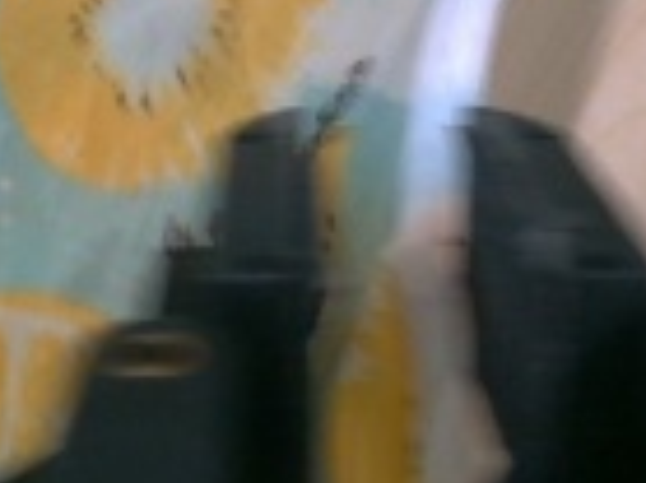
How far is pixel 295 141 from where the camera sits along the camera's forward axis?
9.9cm

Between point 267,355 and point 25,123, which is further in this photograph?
point 25,123

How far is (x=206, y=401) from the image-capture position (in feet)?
0.219

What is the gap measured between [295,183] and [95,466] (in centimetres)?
3.7

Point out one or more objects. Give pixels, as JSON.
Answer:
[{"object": "rim fabric", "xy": [378, 332]}]

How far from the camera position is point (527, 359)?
8.0 centimetres

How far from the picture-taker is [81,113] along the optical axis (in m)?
0.133

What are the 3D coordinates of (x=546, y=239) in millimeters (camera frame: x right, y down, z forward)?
(18, 0, 81)

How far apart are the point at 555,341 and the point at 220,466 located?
2.9 centimetres

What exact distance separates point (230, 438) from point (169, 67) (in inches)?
2.94

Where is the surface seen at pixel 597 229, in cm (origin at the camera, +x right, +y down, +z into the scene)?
(2.2, -0.1, 8.3)

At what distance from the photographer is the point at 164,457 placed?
0.062 m

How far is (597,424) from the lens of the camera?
3.09 inches

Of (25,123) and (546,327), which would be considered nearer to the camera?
(546,327)

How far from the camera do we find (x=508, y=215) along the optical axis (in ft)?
0.282

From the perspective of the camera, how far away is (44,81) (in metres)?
0.137
